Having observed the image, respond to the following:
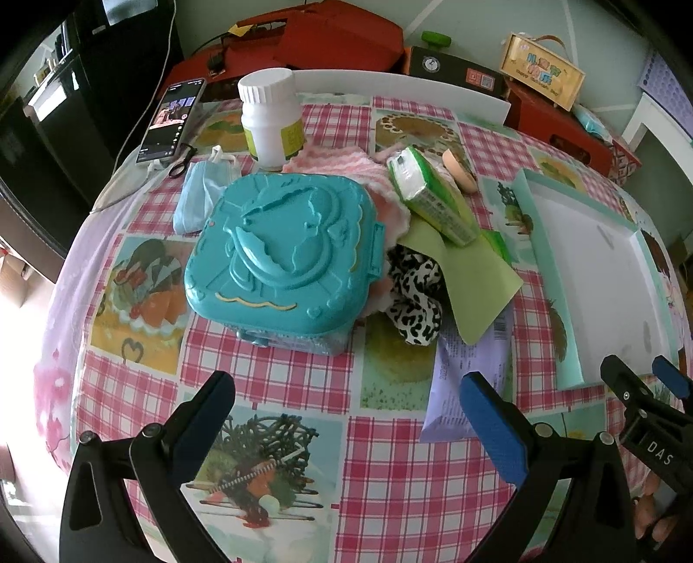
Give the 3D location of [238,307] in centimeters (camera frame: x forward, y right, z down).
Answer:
(9.2, -3.9, 0.4)

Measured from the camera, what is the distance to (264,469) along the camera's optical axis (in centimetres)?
13.6

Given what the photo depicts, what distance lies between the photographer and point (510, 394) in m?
0.156

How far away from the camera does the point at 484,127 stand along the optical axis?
300mm

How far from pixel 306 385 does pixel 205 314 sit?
0.292 feet

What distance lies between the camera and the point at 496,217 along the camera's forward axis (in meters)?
0.224

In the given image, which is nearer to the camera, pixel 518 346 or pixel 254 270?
pixel 254 270

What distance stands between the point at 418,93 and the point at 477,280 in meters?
0.373

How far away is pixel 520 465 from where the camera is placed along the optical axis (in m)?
0.053

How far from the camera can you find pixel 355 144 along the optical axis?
265 mm

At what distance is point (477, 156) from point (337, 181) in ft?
0.833

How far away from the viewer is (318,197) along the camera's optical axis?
10.9 centimetres

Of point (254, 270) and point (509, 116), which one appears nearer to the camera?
point (254, 270)

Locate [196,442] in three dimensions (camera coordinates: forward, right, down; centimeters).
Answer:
(6.8, -4.9, 4.8)

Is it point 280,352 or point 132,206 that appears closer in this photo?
point 280,352

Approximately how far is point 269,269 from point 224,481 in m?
0.144

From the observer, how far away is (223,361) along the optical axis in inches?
6.52
